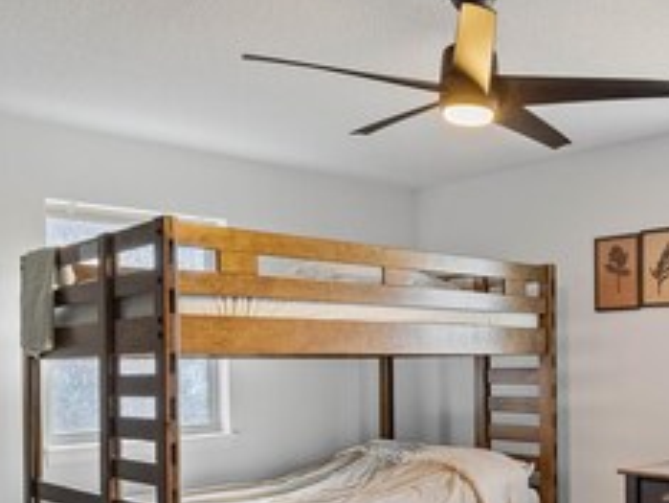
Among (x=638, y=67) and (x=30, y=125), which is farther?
(x=30, y=125)

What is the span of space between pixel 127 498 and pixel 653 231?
258cm

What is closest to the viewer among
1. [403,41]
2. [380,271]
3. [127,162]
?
[403,41]

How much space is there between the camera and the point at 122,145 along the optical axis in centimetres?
464

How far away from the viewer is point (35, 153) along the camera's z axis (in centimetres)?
441

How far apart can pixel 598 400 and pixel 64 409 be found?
8.22 ft

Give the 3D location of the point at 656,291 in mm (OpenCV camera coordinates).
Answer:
(1539, 183, 4114)

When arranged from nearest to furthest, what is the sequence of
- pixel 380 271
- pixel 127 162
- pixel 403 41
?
pixel 403 41 < pixel 380 271 < pixel 127 162

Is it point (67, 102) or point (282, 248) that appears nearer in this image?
point (282, 248)

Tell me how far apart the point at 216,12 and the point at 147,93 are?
94cm

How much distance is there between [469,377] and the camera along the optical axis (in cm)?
508

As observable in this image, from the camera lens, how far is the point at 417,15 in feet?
9.69

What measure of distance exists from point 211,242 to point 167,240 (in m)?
0.15

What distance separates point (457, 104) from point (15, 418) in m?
2.63

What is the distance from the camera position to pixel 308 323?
342cm

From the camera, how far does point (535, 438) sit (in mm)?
4410

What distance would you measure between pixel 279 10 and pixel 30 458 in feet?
7.38

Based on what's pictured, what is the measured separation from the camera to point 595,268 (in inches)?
174

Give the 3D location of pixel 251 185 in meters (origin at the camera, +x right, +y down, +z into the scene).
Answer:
(-0.39, -0.33, 5.01)

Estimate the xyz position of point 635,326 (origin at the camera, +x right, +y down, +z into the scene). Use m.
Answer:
(1.47, 0.36, 4.21)

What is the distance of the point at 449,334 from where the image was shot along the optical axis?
3906mm

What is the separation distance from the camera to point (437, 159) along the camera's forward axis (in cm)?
484
